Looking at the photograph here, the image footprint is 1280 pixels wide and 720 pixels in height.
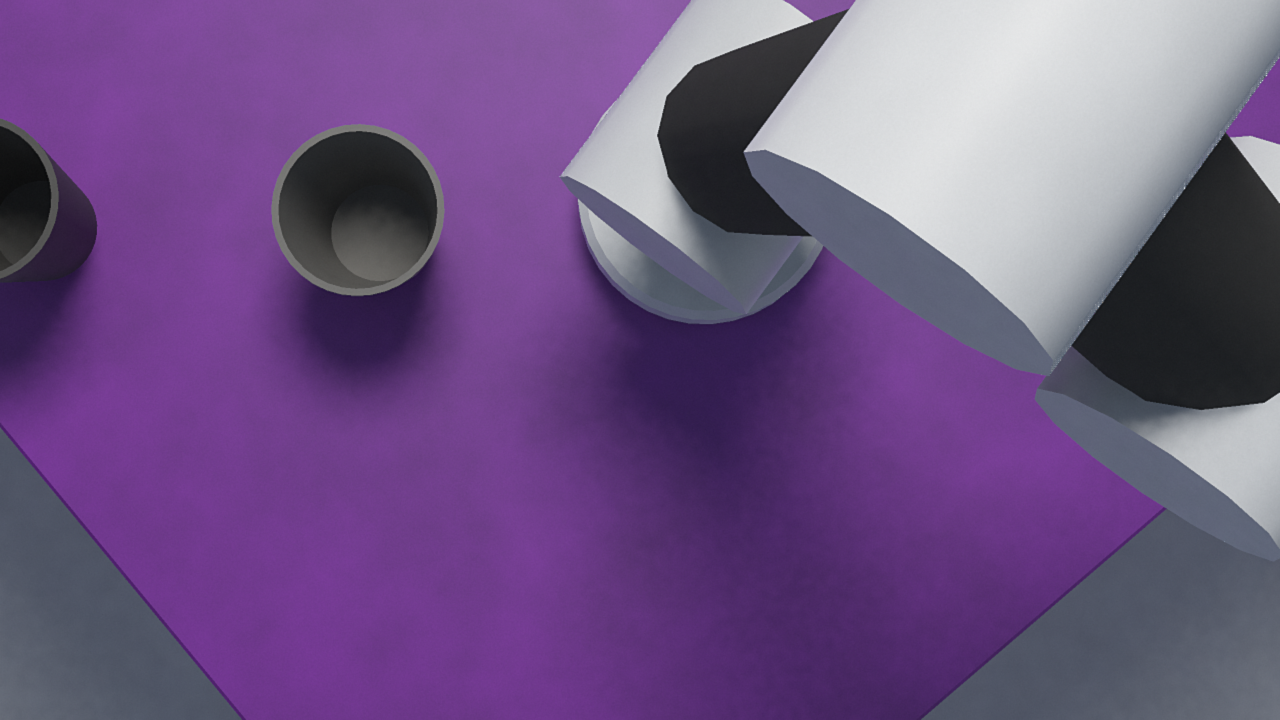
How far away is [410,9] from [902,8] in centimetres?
51.8

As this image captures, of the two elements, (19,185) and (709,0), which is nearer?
(709,0)

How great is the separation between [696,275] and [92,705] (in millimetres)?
1226

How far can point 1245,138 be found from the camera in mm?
586

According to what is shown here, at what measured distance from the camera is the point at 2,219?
35.51 inches

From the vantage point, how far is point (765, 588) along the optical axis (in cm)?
90.6

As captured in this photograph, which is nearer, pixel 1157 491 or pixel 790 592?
pixel 1157 491

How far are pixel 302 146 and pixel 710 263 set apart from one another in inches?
8.38

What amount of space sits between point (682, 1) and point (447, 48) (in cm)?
11.7

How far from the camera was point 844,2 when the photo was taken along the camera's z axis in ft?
3.025

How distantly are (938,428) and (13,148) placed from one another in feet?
1.471

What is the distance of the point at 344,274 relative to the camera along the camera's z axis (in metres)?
0.882

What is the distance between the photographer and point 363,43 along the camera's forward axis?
3.001 feet

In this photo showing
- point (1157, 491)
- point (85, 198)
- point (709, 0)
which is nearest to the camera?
point (1157, 491)

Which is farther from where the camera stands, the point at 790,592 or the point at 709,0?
the point at 790,592

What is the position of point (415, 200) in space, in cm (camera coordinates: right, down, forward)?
(-10.8, -7.7, 90.8)

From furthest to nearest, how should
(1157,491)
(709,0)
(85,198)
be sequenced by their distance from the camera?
(85,198), (709,0), (1157,491)

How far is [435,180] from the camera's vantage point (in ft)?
2.699

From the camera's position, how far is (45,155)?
2.635 feet

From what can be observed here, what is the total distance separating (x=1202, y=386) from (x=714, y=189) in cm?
18.7

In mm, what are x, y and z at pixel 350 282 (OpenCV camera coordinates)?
(-132, -35, 858)

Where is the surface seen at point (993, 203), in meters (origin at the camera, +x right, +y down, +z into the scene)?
(0.078, -0.035, 0.417)

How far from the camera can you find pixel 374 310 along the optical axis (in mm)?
908
